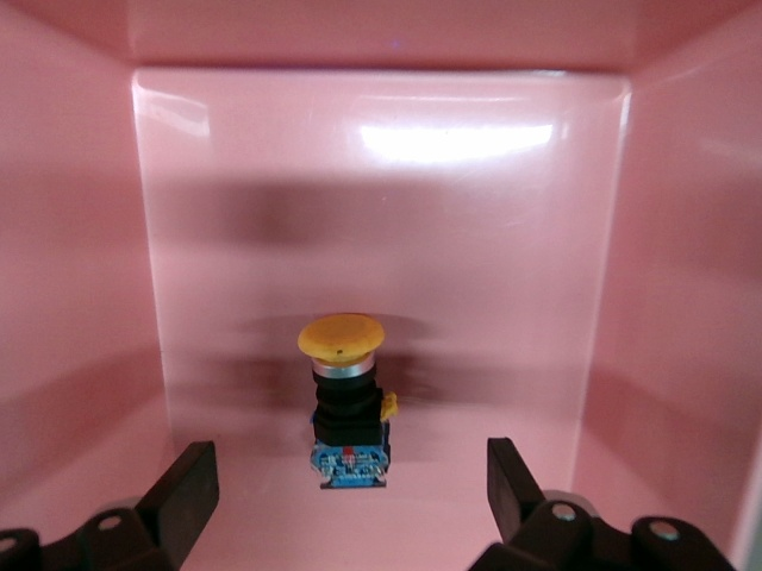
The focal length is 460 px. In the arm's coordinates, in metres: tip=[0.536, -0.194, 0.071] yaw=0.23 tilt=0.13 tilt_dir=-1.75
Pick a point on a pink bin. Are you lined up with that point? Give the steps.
Pink bin: at (519, 181)
Spot straight below the gripper: (364, 394)
Offset right in the image ≈ 0.069 m
Offset up in the image ≈ 0.094 m
Image right, in the arm's axes = (cos(yaw), sin(yaw)) = (cos(0.23), sin(0.23)) = (0.974, 0.228)
Image up, in the arm's axes = (-sin(yaw), cos(yaw)) = (-0.228, 0.974)
Move = offset right * image right + offset up * image up = 0.069 * (0.974, 0.228) + 0.094 * (-0.228, 0.974) = (0.046, 0.107) m
Target = tip + move = (0.536, -0.194) + (0.046, 0.107) = (0.582, -0.087) m
Length of the move = sqrt(0.046^2 + 0.107^2) = 0.116 m
Lined up (within 0.02 m)? 0.116 >= 0.02, so no
